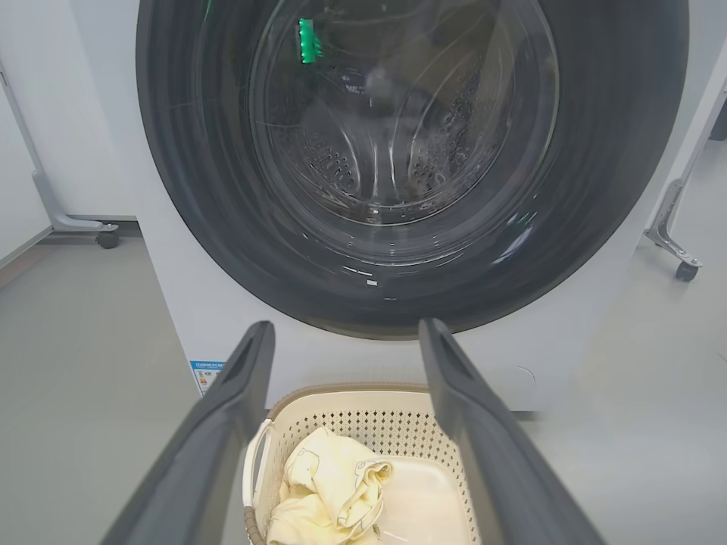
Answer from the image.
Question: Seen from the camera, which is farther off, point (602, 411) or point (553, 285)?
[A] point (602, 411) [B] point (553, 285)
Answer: [A] point (602, 411)

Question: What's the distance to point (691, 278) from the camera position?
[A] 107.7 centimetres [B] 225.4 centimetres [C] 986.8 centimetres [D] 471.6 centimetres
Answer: [A] 107.7 centimetres

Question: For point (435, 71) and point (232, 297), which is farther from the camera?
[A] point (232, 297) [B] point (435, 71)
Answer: [A] point (232, 297)

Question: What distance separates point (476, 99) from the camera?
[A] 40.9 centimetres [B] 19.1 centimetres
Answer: [A] 40.9 centimetres

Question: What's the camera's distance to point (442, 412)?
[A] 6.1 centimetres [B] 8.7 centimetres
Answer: [B] 8.7 centimetres

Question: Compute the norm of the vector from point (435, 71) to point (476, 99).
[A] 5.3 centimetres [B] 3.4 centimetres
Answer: [A] 5.3 centimetres

